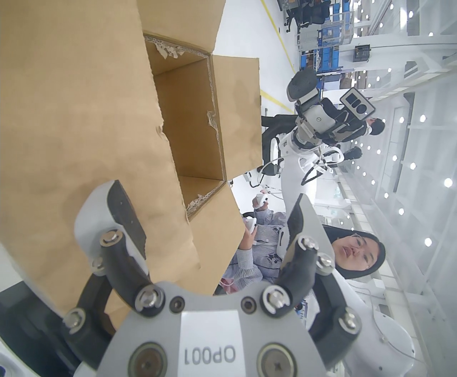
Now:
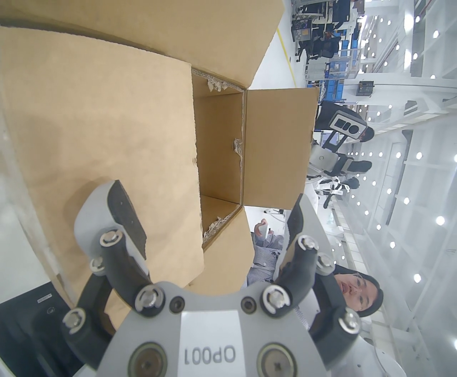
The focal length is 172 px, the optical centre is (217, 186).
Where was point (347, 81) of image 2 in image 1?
[342, 47]
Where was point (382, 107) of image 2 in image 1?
[381, 72]
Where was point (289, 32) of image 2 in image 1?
[275, 1]
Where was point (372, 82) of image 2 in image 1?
[368, 45]
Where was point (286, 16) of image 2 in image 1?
out of view
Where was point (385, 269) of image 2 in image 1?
[395, 236]
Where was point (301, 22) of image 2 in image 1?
out of view
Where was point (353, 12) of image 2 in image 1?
out of view
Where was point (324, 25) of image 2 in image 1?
out of view
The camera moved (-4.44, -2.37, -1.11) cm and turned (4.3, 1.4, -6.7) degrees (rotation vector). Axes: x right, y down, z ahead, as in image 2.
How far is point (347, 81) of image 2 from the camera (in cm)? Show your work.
In image 1: (342, 47)
Lens distortion: too large to triangulate
Depth by eye ≈ 655.8 cm
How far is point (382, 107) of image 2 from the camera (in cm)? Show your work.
In image 1: (381, 72)
Lens distortion: too large to triangulate
Depth by eye ≈ 665.7 cm
